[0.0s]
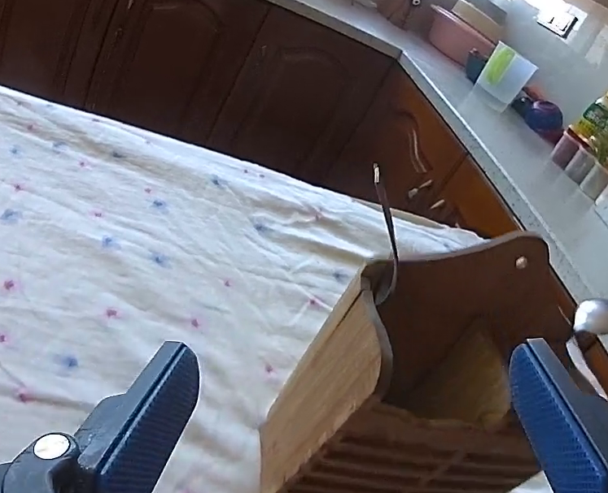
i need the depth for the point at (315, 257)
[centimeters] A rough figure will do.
45 centimeters.
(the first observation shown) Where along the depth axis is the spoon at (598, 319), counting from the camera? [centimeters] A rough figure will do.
26 centimeters.
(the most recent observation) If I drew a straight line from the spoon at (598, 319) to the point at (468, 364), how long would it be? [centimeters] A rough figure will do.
9 centimeters.
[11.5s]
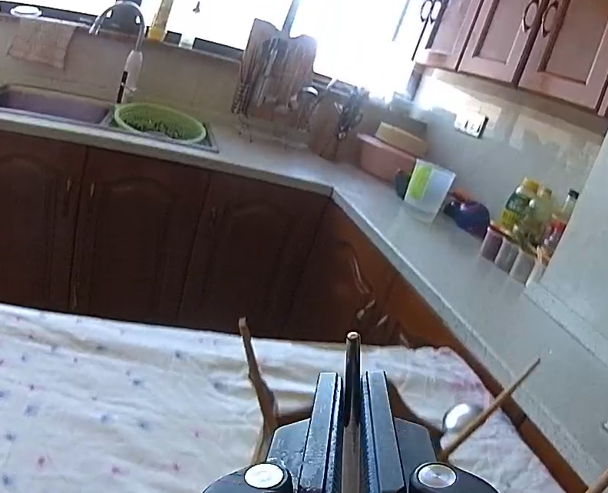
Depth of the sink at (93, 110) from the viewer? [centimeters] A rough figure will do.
145 centimeters.
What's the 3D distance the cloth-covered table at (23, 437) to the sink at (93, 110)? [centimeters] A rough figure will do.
134 centimeters.
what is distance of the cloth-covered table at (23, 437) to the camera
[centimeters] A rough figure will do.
36 centimeters.
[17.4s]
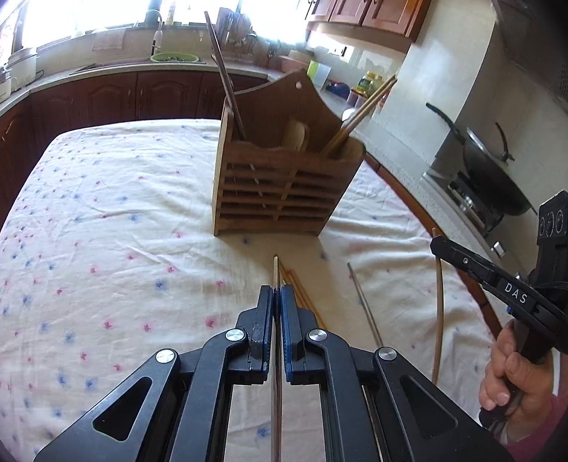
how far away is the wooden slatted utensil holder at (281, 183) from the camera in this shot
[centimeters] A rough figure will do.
22 centimeters.
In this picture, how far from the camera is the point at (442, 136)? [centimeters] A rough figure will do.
62 centimeters.
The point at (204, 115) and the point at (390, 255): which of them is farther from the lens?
The point at (204, 115).
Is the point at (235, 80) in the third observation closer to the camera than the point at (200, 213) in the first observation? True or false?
False.
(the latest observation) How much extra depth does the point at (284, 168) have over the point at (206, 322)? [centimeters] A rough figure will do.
3 centimeters.
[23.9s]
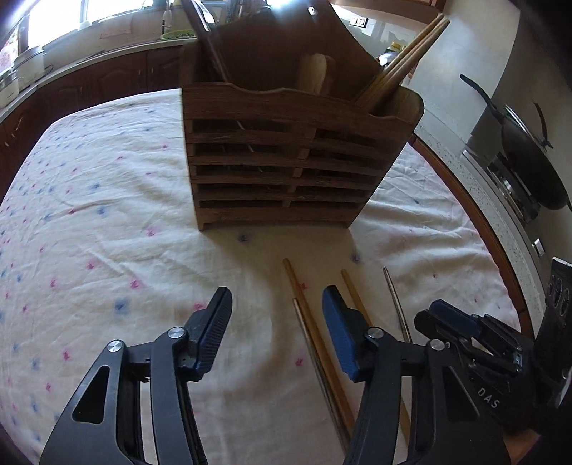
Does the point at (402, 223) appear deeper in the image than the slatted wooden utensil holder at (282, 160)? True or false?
True.
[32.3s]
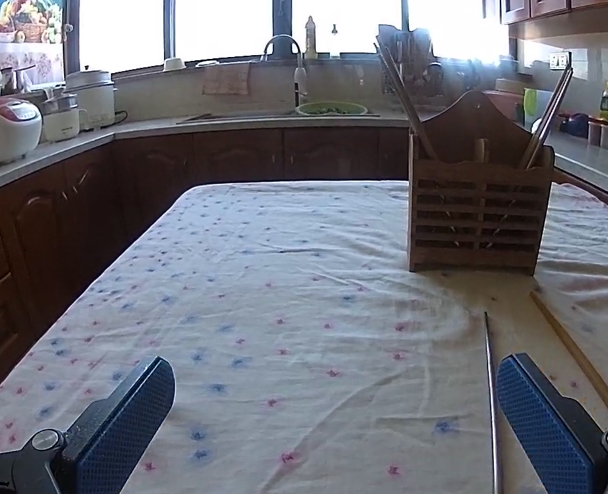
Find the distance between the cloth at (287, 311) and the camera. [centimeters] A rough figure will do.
33 centimeters.
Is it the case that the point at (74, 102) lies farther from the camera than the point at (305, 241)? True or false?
True.
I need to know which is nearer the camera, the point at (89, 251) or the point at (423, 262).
The point at (423, 262).
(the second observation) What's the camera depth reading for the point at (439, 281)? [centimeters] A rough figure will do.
93 centimeters.
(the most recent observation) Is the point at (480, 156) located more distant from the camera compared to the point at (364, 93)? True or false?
False.
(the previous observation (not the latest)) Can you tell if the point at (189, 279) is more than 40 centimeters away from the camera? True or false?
False.
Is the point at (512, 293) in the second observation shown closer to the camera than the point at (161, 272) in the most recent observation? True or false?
False.
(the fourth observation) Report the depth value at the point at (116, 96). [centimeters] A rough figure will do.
75 centimeters.
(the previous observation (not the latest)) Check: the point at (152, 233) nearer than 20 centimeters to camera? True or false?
True.
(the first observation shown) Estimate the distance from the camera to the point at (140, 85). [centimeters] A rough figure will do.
118 centimeters.
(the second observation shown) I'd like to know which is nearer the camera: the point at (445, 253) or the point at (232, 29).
The point at (445, 253).
